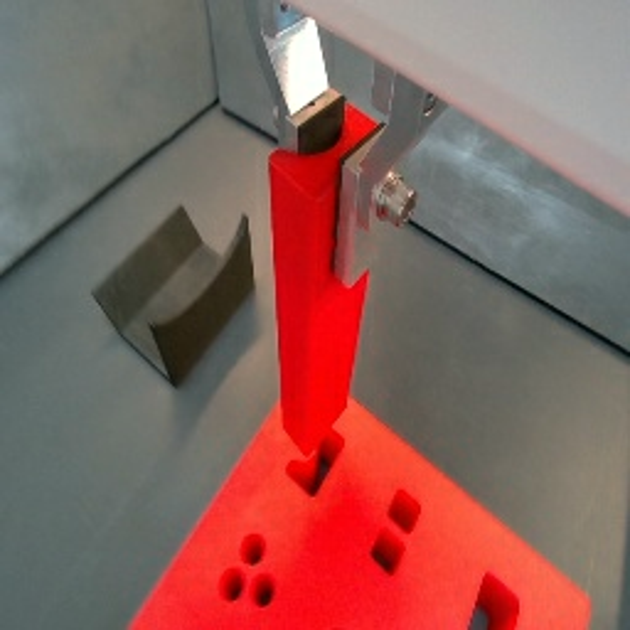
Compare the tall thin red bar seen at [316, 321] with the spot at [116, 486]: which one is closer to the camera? The tall thin red bar seen at [316, 321].
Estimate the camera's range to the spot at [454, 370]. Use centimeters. 38 cm.
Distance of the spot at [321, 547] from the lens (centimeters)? 26 cm.
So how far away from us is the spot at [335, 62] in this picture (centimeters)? 46 cm.
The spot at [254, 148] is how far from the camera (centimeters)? 54 cm.
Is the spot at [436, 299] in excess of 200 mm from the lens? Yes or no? Yes.
